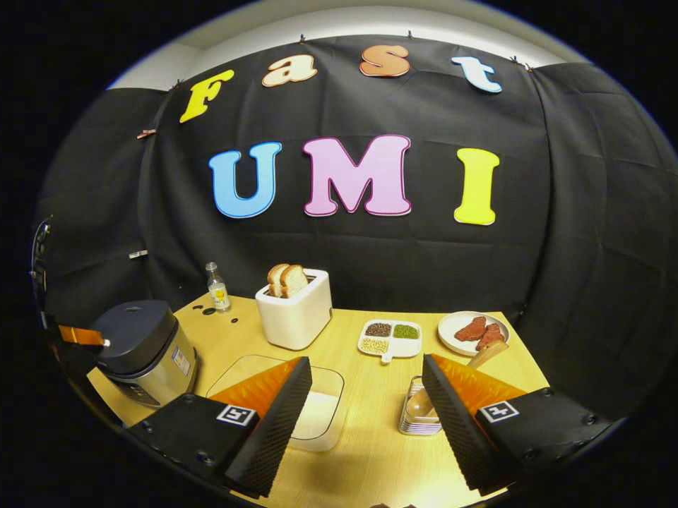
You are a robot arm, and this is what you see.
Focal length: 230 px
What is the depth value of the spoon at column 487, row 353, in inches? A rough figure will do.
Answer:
9 inches
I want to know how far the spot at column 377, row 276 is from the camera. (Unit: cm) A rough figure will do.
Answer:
77 centimetres
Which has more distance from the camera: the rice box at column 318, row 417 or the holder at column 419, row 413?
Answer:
the rice box
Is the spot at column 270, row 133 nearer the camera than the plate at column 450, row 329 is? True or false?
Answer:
false
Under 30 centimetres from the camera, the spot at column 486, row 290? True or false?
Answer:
false
